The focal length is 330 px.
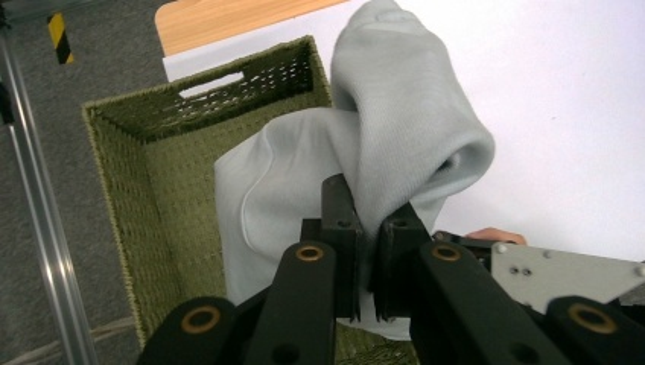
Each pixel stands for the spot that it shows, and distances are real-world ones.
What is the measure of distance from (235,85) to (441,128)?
1.173 feet

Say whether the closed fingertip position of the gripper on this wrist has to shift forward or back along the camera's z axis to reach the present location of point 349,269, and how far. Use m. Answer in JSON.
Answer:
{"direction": "back", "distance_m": 0.031}

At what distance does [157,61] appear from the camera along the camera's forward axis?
1.142m

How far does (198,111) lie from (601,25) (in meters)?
0.607

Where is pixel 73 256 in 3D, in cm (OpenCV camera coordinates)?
(-82.9, 25.0, 109.5)

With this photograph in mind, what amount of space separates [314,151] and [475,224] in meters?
0.393

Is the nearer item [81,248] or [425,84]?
[425,84]

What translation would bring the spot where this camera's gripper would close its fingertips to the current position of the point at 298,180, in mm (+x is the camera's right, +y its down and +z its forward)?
(-20, -7, 23)

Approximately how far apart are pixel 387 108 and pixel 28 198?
1411 mm

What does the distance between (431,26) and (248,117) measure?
0.997 ft

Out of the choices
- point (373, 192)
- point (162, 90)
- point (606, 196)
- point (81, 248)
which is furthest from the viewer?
point (81, 248)

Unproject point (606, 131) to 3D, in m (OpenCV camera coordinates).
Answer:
(0.416, -0.073, 0.476)

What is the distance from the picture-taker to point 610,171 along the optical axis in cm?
46.8

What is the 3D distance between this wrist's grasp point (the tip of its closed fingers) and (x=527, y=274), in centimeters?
17.8

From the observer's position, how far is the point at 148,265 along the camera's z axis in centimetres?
35.9

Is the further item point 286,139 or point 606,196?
point 606,196

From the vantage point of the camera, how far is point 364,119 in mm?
95

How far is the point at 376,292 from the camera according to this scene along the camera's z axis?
88 millimetres

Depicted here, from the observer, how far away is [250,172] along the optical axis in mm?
158

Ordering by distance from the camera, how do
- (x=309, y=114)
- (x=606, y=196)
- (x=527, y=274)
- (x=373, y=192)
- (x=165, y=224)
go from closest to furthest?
(x=373, y=192) < (x=309, y=114) < (x=527, y=274) < (x=165, y=224) < (x=606, y=196)

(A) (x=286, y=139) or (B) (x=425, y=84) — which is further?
(A) (x=286, y=139)

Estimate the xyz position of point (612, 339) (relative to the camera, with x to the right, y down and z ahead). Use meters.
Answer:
(0.045, 0.025, 0.051)

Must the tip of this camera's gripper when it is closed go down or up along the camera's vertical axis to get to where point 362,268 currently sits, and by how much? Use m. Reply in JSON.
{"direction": "down", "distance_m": 0.018}

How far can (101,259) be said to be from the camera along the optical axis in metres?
1.097

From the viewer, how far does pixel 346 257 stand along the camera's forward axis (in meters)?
0.081

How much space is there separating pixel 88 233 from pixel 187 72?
929mm

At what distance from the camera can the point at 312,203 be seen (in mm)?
130
